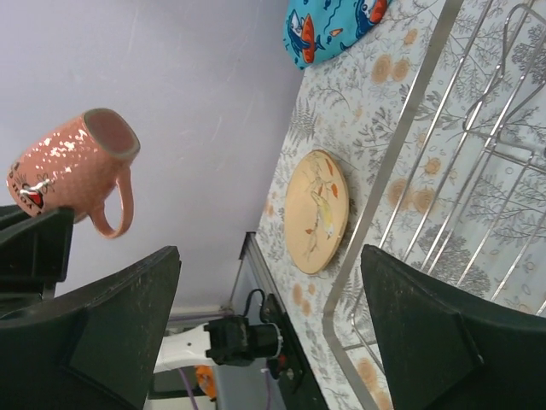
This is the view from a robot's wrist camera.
Q1. If something is placed just right of the pink mug in the picture, is it on the side of the pink mug that faces the bird motif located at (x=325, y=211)?
A1. yes

Q2. To push the pink mug aside, should the gripper travel along the right or left part of the frame?
A2. left

Q3. Which side of the gripper, left or right, faces away from the bird motif in the camera image?
A3. left

Q4. Would the pink mug need a longer hook than the bird motif to pull it in to the camera?
A4. no

